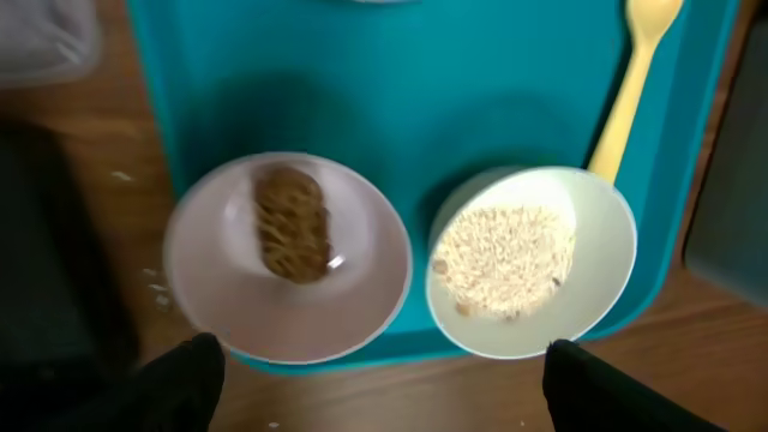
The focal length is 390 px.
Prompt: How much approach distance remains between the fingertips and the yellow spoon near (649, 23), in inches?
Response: Roughly 6.3 in

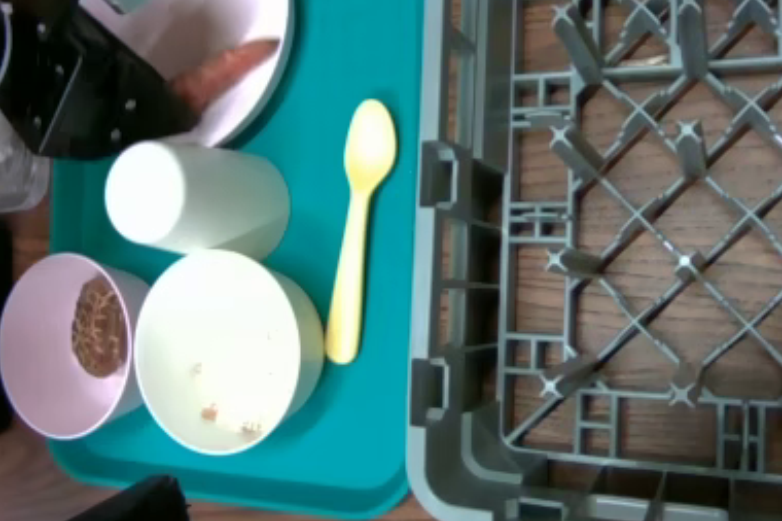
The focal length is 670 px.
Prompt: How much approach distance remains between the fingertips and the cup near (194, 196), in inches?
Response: Roughly 11.0 in

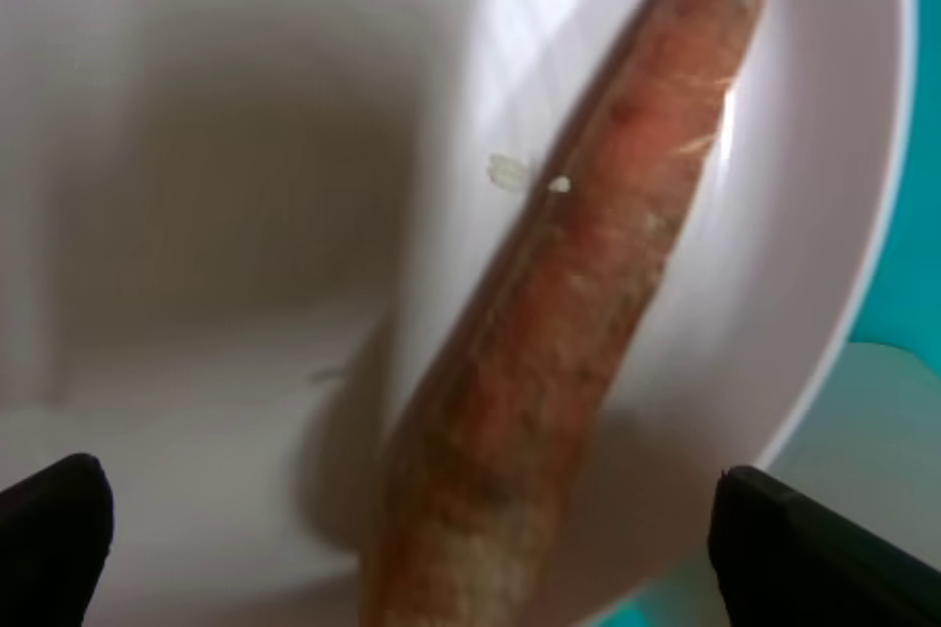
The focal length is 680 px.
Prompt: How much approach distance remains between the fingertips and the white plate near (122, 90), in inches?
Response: Roughly 1.2 in

